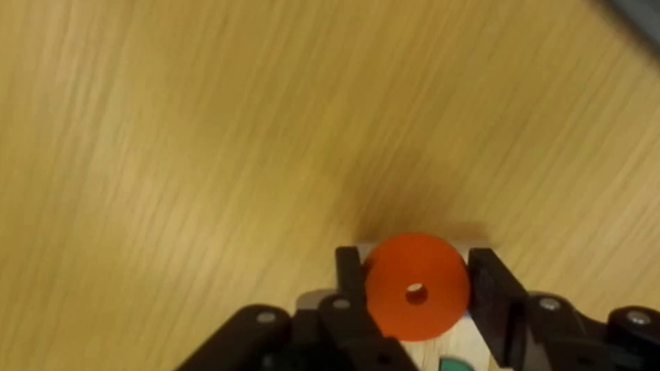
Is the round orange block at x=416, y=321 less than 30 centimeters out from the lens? Yes.
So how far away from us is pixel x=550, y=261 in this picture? It's 19.8 centimeters away.
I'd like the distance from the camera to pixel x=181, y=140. Estimated at 17.6 centimeters.
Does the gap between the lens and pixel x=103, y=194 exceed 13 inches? No.
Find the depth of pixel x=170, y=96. Pixel x=170, y=96 sits about 17.1 centimeters away.
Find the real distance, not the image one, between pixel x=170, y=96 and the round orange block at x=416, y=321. My estimate is 11.1 centimeters.
